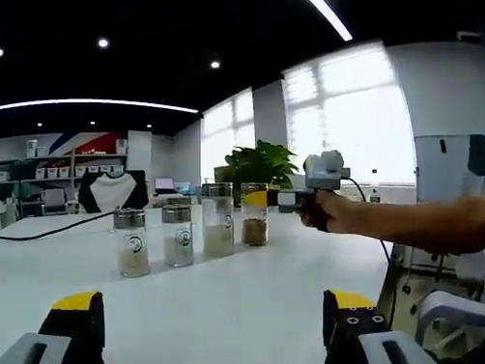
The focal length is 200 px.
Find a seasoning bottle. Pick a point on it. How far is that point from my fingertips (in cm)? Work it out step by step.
Where the fingertips would meet: at (211, 283), depth ≈ 12.4 cm
Seasoning bottle: at (175, 215), depth ≈ 28.2 cm
Forward = object depth − fingertip depth = 28.2 − 12.4 = 15.8 cm
Right of the fingertips ≈ -5.3 cm
Down from the fingertips ≈ -3.6 cm
Distance = √(forward² + right² + down²) = √(15.8² + (-5.3)² + (-3.6)²) = 17.0 cm
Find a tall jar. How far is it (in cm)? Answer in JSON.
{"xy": [129, 220], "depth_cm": 23.9}
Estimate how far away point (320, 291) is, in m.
0.19
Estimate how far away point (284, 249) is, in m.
0.35
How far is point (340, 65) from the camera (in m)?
1.76
